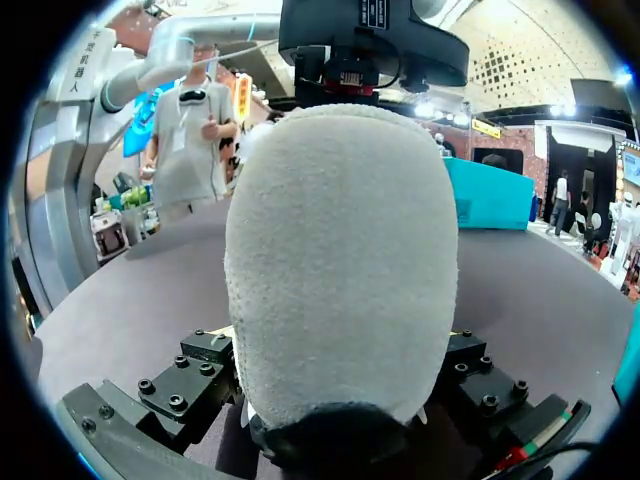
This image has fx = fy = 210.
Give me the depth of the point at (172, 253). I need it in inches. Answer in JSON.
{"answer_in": 10.4}
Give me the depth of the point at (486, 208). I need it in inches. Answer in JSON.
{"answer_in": 14.2}
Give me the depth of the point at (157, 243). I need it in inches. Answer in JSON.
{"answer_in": 11.9}
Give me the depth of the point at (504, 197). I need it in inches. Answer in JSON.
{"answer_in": 13.8}
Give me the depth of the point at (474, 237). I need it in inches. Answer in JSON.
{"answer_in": 13.1}
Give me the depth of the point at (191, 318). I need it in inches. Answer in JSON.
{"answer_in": 5.6}
